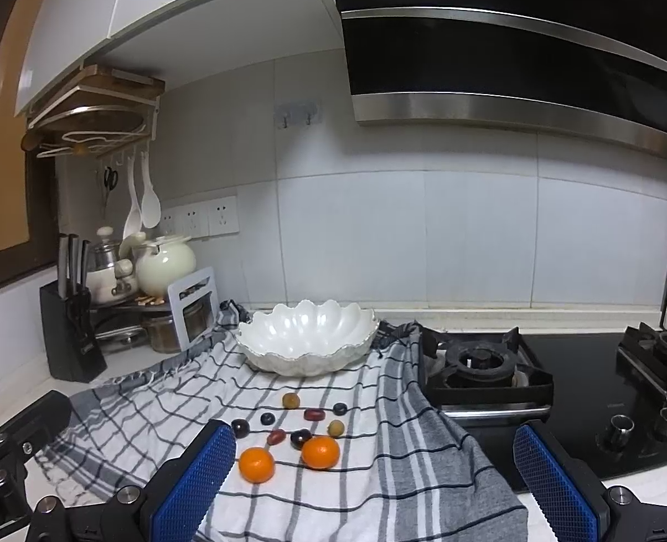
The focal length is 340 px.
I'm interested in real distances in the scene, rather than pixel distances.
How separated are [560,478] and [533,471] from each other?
1.8 centimetres

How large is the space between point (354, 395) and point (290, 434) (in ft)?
0.416

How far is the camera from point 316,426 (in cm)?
45.1

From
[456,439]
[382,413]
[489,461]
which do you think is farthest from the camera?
[382,413]

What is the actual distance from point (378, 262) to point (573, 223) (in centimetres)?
47.2

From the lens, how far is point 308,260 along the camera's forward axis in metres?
0.802

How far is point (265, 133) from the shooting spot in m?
0.751

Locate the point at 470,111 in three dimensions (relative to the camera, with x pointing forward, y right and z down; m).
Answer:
(0.555, 0.243, -0.309)

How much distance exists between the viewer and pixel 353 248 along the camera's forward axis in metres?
0.773

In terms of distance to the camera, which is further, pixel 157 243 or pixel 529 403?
pixel 157 243

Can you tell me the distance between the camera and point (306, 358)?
53.1cm

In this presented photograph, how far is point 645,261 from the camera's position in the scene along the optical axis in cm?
60.5

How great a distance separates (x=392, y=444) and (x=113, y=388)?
0.535 m

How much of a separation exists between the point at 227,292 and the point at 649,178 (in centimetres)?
114.2

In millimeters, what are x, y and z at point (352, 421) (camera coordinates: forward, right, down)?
(450, 24, 211)

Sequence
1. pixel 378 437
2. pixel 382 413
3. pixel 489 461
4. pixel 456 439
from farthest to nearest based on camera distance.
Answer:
1. pixel 382 413
2. pixel 378 437
3. pixel 456 439
4. pixel 489 461

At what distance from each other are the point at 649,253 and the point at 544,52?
22.66 inches

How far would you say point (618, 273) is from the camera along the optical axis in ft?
2.084

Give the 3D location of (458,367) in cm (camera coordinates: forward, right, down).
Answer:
(47.9, 18.9, 14.4)

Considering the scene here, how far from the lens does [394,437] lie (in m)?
0.396

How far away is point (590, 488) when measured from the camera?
55 millimetres

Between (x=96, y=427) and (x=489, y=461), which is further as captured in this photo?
(x=96, y=427)

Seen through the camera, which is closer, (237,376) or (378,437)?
(378,437)
